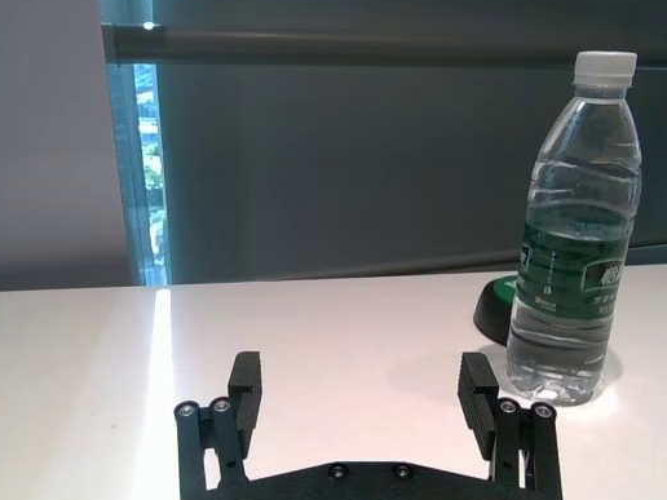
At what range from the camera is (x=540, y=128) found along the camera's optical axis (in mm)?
1064

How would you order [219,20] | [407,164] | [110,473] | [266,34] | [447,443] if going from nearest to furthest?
[110,473] < [447,443] < [266,34] < [219,20] < [407,164]

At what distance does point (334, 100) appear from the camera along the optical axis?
3.057ft

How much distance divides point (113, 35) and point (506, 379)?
53.4cm

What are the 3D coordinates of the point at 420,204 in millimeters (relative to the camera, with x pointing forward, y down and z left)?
(1064, -96, -184)

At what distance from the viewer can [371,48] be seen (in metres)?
0.676

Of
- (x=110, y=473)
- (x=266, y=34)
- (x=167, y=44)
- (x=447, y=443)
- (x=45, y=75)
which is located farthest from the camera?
(x=266, y=34)

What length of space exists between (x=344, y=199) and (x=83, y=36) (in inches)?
24.52

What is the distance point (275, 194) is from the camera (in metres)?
0.976

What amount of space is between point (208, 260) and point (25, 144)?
1.759 feet

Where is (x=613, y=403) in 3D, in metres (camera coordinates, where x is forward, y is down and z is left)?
(0.354, 0.107, -0.195)

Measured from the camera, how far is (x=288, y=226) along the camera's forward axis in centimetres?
101.0

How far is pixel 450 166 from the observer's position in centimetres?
104.6

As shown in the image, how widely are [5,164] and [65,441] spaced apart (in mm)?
302

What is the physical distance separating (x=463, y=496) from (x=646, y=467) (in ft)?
0.870

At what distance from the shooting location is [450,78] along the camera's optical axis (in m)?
0.971

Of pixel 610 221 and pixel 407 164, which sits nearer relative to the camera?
pixel 610 221

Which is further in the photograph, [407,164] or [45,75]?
[407,164]

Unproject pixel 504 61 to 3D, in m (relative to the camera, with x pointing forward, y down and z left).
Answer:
(0.744, -0.283, -0.257)

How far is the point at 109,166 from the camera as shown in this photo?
0.505 meters

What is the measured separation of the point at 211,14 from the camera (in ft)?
2.713

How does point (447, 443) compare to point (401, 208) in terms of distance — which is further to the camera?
point (401, 208)

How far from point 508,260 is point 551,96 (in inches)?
14.96
